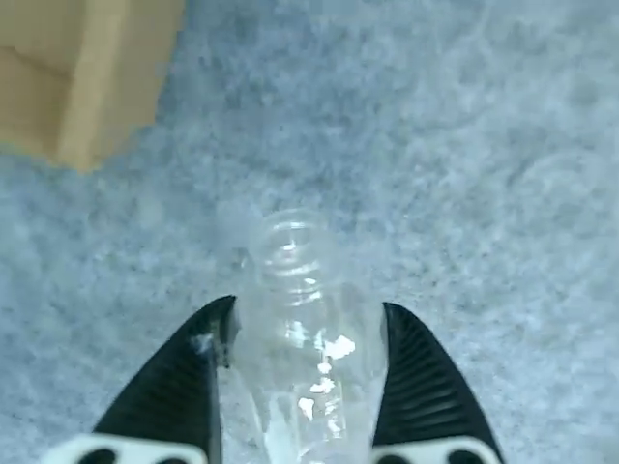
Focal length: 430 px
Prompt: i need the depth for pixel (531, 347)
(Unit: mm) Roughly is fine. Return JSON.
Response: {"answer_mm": 156}

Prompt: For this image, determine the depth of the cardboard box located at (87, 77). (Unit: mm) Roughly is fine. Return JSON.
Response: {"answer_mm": 80}

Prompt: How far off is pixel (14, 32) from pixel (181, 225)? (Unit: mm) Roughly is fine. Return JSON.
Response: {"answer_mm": 67}

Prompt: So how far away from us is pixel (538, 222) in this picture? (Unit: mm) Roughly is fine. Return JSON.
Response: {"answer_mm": 133}

